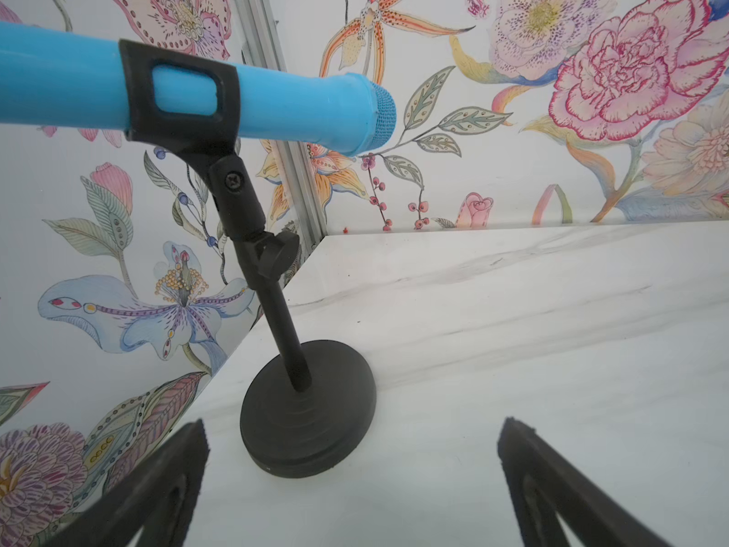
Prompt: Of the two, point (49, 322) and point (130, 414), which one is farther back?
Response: Probably point (130, 414).

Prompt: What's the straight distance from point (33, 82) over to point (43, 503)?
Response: approx 29.1 cm

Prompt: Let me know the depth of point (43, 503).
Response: Somewhere near 22.9 cm.

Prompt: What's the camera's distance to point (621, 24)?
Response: It's 33.4 cm away.

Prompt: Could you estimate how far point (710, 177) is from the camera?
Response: Maybe 38.0 cm.

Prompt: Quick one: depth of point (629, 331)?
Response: It's about 26.3 cm away.

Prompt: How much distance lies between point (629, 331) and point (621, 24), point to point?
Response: 30.9 cm

